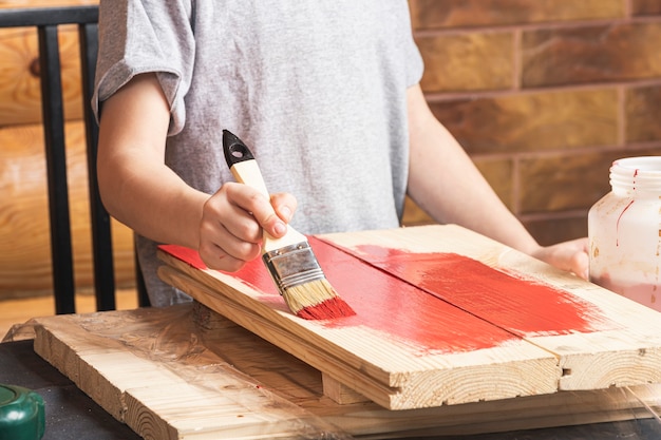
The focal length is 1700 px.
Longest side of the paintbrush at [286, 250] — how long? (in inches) About 7.6 in
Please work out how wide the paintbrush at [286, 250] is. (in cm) About 4.3 cm
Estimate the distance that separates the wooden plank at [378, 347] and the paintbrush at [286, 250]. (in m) About 0.157 m
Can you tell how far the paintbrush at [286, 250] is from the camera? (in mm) About 1546 mm
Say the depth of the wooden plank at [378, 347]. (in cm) About 143.7 cm
